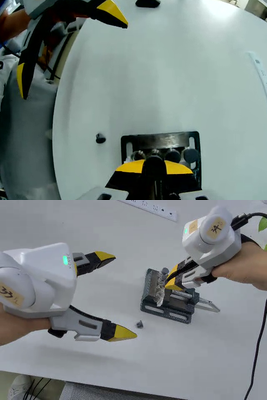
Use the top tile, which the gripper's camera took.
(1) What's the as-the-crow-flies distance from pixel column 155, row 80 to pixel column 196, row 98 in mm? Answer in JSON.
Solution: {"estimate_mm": 90}
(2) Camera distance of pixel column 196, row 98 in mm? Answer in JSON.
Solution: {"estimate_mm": 201}
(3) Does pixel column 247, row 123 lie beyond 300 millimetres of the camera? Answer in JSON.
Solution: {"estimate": false}
